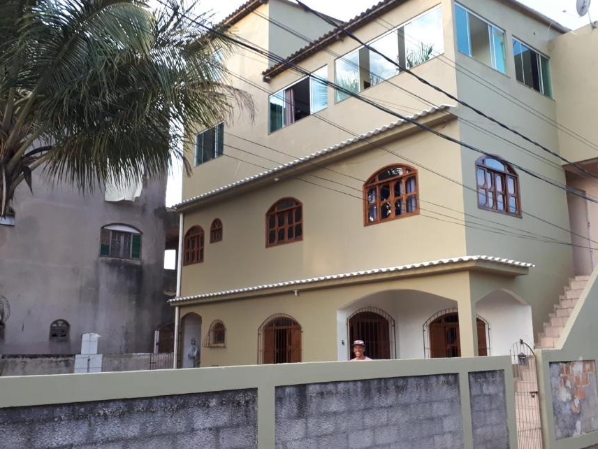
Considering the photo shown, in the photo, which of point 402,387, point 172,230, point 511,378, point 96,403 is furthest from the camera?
point 172,230

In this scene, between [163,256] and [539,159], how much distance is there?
1247 cm

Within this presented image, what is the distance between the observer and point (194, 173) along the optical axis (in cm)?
1876

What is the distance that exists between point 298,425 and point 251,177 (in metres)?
10.4

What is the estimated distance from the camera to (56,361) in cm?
1563

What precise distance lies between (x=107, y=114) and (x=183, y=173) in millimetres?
10474

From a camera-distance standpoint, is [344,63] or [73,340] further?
[73,340]

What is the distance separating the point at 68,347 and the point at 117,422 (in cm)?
1412

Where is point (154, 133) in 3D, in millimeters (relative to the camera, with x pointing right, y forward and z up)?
(-2290, 9413, 1441)

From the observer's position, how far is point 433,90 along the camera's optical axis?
11.9 m

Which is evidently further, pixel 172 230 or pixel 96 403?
pixel 172 230

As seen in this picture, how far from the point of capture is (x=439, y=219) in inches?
451

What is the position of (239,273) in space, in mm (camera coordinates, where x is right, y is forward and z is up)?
(-1615, 16232, -1350)

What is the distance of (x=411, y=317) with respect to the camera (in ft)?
45.7

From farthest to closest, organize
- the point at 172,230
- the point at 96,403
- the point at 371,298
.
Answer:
the point at 172,230 > the point at 371,298 > the point at 96,403

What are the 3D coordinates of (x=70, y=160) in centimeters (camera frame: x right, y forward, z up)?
(-358, 937, 100)

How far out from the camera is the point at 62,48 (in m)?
7.94

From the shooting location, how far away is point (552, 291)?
12.7m

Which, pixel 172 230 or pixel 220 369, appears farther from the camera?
pixel 172 230

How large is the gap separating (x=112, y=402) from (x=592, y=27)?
13895 millimetres

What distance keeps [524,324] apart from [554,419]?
2.98m

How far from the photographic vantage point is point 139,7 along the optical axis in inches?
318

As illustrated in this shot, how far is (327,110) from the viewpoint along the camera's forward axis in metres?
14.4
